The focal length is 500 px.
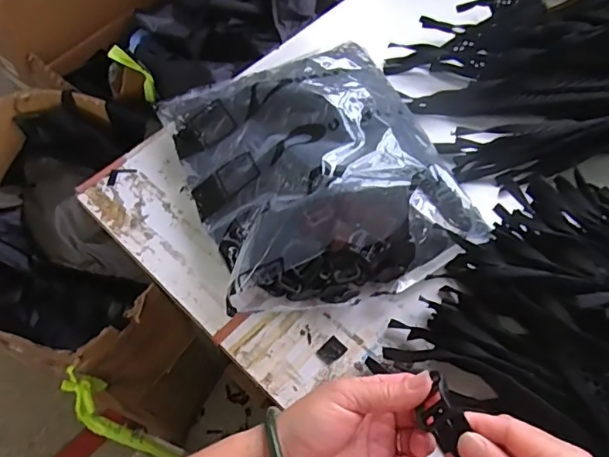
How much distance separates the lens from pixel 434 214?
1.571 feet

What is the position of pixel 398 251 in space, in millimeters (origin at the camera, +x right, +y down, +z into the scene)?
(94, 23, 495)

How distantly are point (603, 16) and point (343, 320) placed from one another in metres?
0.440

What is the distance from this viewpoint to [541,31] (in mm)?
545

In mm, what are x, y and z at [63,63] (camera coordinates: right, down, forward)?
(-607, -418, 1301)

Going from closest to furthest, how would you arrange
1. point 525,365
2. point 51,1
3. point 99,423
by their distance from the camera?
point 525,365, point 99,423, point 51,1

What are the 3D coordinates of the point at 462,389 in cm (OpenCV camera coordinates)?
(13.8, 14.1, 43.4)

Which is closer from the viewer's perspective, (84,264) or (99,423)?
(99,423)

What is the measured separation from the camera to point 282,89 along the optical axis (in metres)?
0.564

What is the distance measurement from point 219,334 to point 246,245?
0.102 meters

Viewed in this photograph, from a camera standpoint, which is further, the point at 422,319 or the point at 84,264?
the point at 84,264

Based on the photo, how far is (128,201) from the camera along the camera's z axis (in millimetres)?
585

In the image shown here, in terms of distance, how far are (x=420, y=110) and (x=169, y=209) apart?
0.319 meters

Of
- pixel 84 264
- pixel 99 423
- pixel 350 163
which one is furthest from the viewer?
pixel 84 264

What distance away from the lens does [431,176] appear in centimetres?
49.5

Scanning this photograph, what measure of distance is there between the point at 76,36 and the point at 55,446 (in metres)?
0.983

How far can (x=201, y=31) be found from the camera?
0.924 m

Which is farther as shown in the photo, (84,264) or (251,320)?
(84,264)

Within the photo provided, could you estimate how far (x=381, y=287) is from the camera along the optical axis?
495 millimetres

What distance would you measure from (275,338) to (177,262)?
0.140 m

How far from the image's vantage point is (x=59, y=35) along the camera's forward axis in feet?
4.083

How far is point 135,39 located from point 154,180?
1.580ft

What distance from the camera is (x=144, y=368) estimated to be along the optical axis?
874 mm
